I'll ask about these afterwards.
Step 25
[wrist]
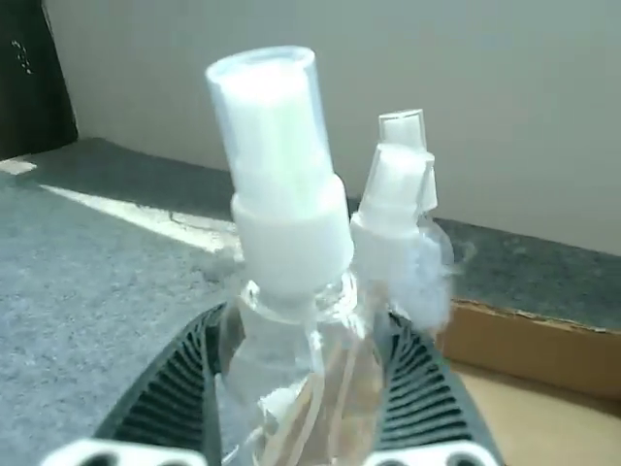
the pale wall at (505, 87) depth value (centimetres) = 33.6
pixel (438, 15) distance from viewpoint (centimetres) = 33.8
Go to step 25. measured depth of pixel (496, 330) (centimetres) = 22.7
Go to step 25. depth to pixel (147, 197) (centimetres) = 45.7
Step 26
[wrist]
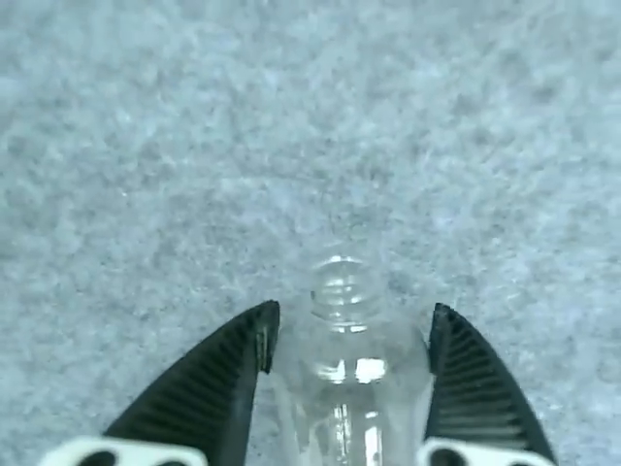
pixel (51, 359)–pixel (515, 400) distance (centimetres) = 14.1
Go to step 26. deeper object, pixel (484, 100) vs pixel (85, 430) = pixel (85, 430)
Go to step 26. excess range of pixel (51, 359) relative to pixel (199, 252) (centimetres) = 2.1
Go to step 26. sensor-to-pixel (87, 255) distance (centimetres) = 12.7
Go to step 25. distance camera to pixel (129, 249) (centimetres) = 36.5
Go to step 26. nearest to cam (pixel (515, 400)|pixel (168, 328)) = pixel (515, 400)
